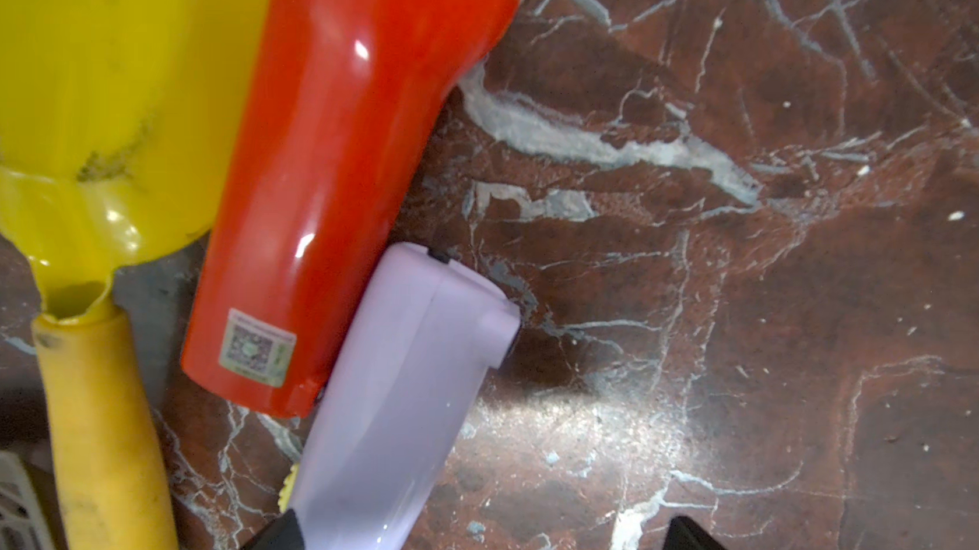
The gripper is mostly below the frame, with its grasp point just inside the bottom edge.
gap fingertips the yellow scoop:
12.8 centimeters
